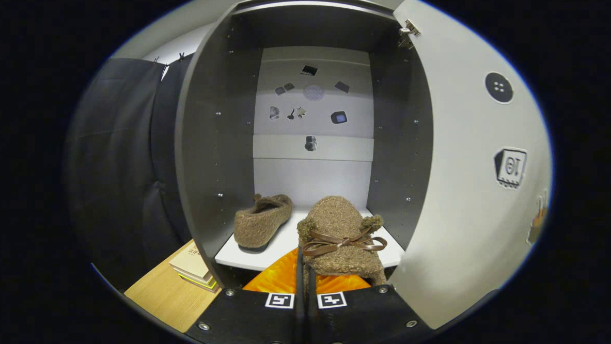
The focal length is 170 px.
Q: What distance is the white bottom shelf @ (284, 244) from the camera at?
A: 28.4 cm
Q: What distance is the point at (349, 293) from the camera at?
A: 6.3 cm
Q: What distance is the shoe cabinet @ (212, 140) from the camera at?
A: 23.6 cm
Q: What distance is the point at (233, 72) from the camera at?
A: 26.1 cm
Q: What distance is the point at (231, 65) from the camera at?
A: 24.5 cm
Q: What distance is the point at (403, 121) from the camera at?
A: 27.7 cm
